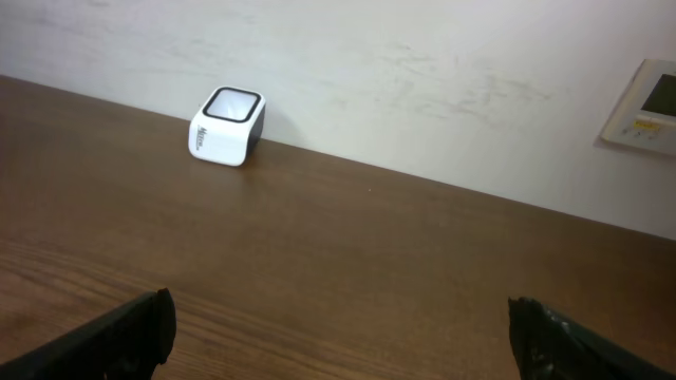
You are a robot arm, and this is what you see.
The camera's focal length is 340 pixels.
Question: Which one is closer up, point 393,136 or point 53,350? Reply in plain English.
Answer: Of the two, point 393,136 and point 53,350, the one nearest the camera is point 53,350.

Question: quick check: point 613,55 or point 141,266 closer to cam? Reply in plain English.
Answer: Depth-wise, of point 613,55 and point 141,266, the nearer is point 141,266.

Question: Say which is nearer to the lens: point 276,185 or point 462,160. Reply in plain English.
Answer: Depth-wise, of point 276,185 and point 462,160, the nearer is point 276,185.

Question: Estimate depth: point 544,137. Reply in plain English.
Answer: By my estimate, point 544,137 is 0.56 metres from the camera.

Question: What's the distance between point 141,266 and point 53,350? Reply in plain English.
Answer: The Euclidean distance from point 141,266 to point 53,350 measures 0.30 metres.

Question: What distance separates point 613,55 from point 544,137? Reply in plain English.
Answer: The direct distance between point 613,55 and point 544,137 works out to 0.14 metres.

